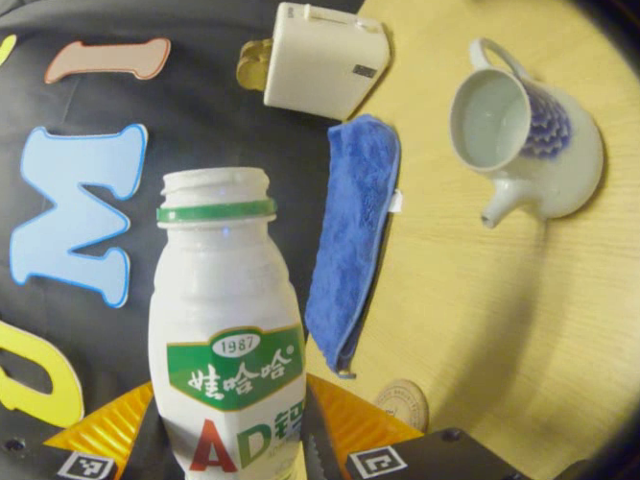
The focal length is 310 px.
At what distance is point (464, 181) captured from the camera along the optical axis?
0.261 meters

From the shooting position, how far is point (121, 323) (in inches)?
17.52

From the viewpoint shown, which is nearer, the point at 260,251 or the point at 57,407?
the point at 260,251

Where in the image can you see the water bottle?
(225, 327)

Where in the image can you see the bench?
[503,327]

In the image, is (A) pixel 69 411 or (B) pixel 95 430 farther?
(A) pixel 69 411

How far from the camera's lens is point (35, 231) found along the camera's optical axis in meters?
0.377

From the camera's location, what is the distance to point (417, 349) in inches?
10.61

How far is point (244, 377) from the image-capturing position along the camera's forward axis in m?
0.082

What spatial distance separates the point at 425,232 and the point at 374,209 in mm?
85

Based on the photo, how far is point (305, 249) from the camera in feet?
1.729

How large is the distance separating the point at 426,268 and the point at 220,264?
0.831 feet

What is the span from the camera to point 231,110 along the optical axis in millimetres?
481

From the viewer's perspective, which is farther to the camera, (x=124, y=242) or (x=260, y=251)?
(x=124, y=242)

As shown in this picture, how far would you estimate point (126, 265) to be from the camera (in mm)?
423

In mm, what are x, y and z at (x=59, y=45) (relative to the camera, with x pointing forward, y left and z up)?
(347, 506, 508)

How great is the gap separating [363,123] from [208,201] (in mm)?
407

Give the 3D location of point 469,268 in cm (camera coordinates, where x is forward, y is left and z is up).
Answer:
(23.7, -12.9, -2.5)

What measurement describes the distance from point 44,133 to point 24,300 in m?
0.395
